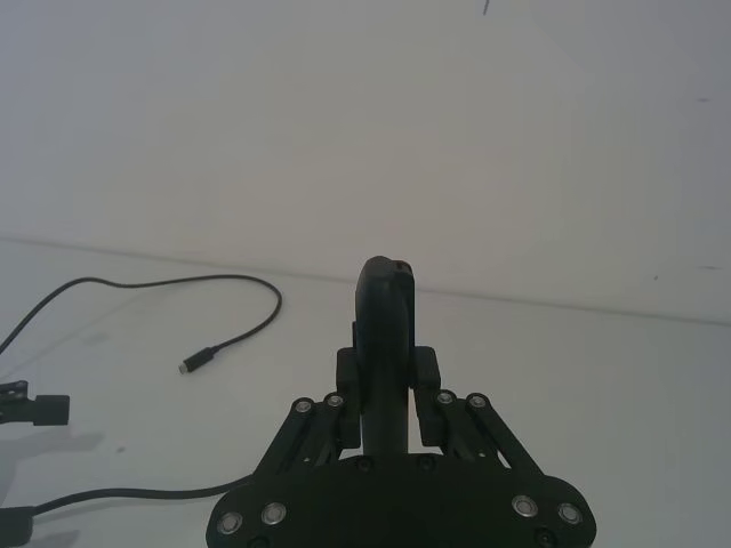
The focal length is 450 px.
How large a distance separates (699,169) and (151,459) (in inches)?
21.26

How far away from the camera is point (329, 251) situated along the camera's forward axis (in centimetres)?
56.6

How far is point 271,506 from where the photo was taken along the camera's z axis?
101mm

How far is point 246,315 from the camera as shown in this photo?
461 mm

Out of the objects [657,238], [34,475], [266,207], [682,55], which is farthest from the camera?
[266,207]

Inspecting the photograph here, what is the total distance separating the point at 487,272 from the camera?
53.1cm

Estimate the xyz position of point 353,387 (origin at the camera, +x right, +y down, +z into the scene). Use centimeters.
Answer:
(-0.5, 3.9, 15.5)

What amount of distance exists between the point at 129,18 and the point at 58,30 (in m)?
0.094

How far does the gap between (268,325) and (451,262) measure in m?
0.229

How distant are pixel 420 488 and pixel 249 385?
274 mm

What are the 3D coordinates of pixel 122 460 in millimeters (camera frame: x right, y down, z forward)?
(-163, 124, 295)

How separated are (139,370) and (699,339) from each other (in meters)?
0.536

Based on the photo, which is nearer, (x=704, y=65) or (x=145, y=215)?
(x=704, y=65)

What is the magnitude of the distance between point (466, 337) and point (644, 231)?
228 mm

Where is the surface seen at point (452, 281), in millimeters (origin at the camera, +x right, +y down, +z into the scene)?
(103, 9, 542)

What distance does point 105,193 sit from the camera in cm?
59.5

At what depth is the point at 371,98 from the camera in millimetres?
468

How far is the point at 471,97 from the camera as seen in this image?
0.448 meters

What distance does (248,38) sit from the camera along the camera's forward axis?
18.31 inches

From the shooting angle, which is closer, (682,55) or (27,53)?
(682,55)

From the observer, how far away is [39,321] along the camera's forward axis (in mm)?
454

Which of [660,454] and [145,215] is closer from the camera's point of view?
[660,454]

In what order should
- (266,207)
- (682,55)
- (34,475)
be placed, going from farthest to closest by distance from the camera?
(266,207) > (682,55) > (34,475)
